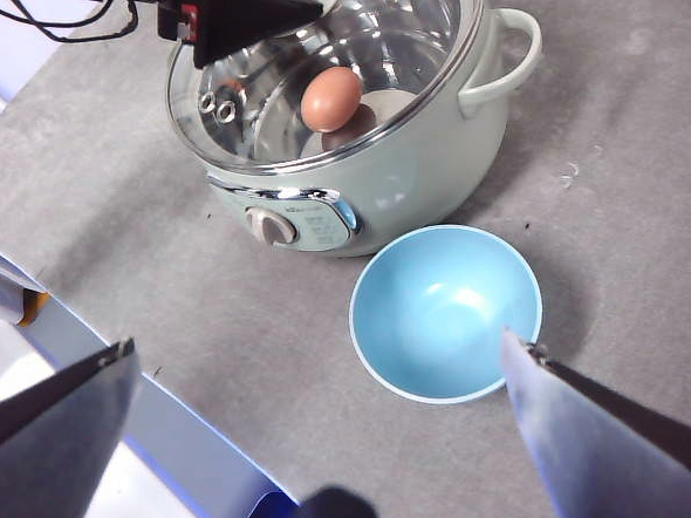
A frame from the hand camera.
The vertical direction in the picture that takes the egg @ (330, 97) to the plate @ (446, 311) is down.
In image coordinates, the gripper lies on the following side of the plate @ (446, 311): left.
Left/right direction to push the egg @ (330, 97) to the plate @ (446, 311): right.
